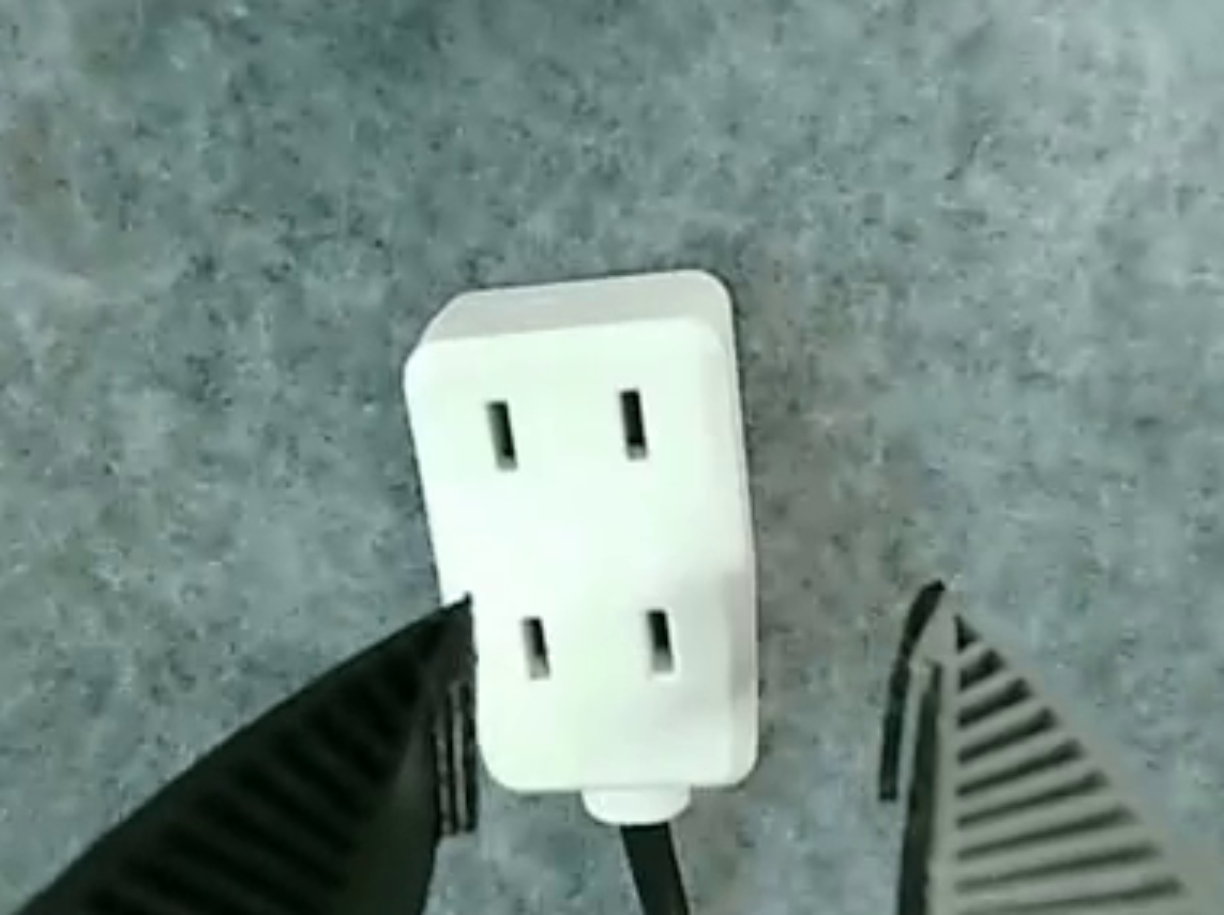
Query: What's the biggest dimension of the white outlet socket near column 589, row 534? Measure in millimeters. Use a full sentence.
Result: The span of the white outlet socket near column 589, row 534 along its longest direction is 54 millimetres.
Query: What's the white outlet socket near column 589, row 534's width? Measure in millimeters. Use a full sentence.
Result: A grasp on the white outlet socket near column 589, row 534 requires a jaw opening of about 29 millimetres.
